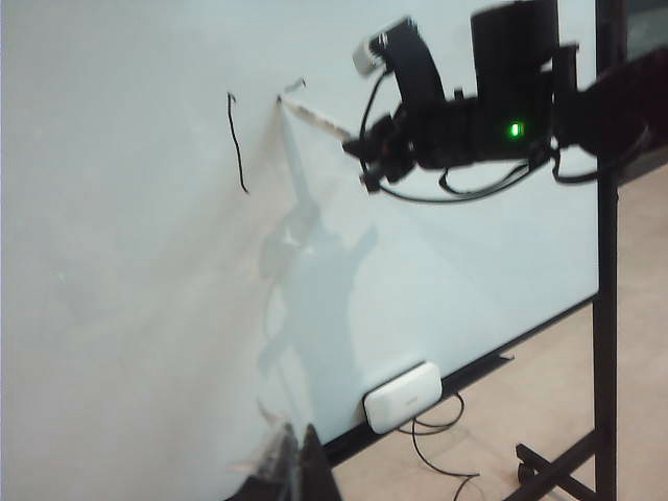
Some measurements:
I want to know how far the whiteboard at (126, 313) is from the camera. Measure in metres.
About 0.504 m.
Is point (550, 52) more in the foreground than the marker pen at (314, 116)?
Yes
How far into the scene is point (347, 347), counting from the camera, in metres?
Around 0.652 m.
